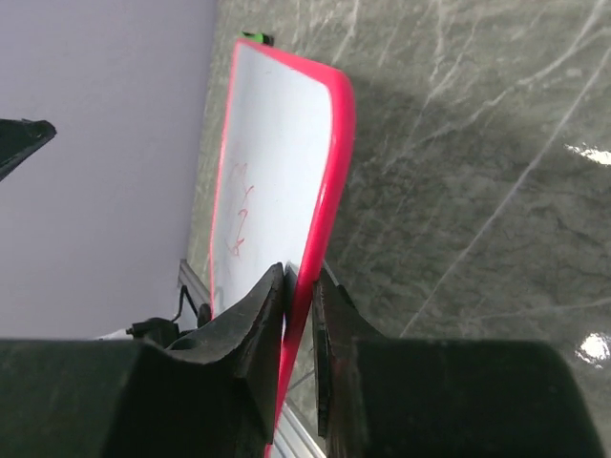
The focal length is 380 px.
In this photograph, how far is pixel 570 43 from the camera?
224 millimetres

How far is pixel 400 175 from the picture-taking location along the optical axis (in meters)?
0.33

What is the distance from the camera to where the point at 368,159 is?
36.9 cm

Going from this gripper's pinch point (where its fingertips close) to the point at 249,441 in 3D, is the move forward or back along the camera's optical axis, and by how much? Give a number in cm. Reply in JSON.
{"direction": "back", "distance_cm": 7.6}

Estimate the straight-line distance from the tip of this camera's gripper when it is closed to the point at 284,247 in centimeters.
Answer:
1.3

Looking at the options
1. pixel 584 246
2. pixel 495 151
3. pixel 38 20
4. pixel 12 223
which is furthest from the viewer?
pixel 12 223

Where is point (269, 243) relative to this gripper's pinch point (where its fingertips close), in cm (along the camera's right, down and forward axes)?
(-1.4, -1.1, 1.7)

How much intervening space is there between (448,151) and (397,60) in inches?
4.25

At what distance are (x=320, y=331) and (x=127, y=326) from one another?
0.91 metres

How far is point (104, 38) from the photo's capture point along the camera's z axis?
2.257 ft

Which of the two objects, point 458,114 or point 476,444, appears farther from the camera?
point 458,114

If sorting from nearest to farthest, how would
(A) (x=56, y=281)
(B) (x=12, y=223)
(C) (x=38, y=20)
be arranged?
(C) (x=38, y=20)
(B) (x=12, y=223)
(A) (x=56, y=281)

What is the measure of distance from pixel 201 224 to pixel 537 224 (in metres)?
0.66

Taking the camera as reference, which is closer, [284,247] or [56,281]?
[284,247]

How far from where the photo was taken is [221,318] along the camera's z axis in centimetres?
9.2

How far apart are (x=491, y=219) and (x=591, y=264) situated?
0.217 feet

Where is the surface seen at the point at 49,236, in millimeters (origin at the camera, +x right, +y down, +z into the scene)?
(-520, 17, 730)

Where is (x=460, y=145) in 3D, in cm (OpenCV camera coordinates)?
(11.2, -6.2, 28.5)

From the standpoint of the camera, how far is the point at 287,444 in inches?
18.66

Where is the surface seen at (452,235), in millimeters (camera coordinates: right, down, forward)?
(107, 6, 288)

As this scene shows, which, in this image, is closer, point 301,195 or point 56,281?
point 301,195

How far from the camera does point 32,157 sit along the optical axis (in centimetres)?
68.2

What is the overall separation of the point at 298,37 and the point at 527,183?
0.36 m

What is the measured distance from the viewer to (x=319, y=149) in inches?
4.55

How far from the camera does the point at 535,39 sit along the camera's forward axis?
0.24m

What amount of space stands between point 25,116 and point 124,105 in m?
0.17

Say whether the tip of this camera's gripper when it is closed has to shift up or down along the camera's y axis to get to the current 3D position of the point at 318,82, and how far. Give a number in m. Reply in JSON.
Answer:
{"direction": "up", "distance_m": 0.066}
